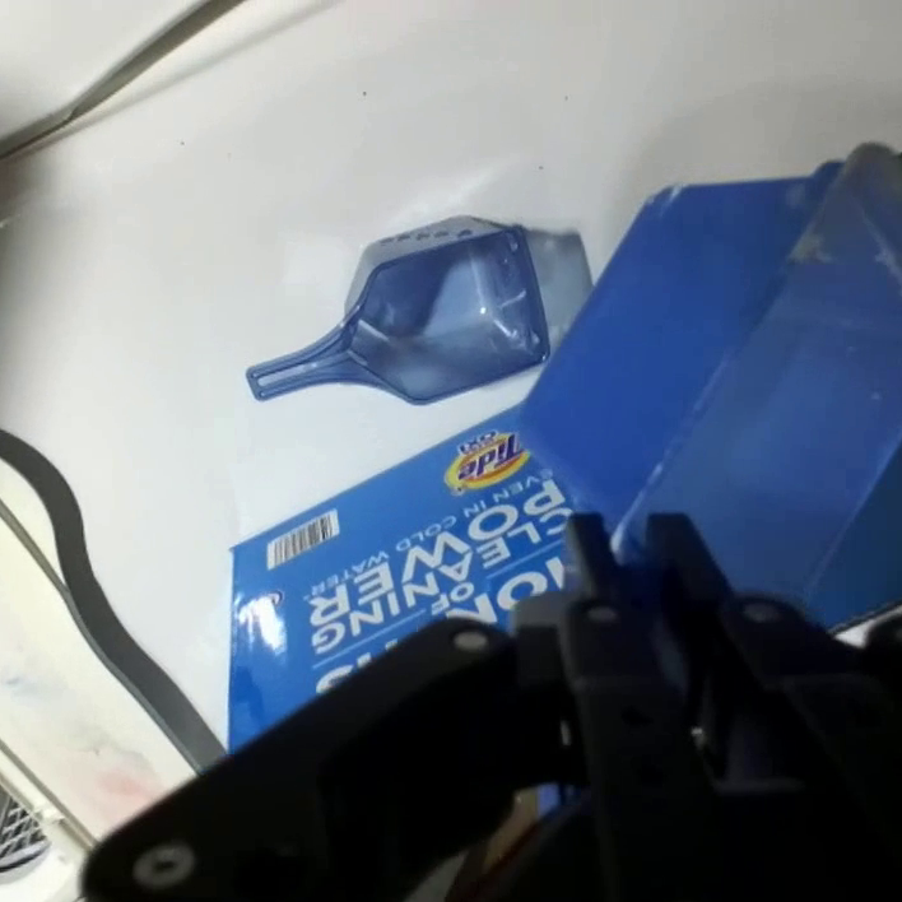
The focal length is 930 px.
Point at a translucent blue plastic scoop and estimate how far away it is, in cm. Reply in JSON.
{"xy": [438, 333], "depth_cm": 46.9}
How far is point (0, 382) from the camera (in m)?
0.439
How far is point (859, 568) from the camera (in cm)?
29.5
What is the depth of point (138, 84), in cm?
40.8
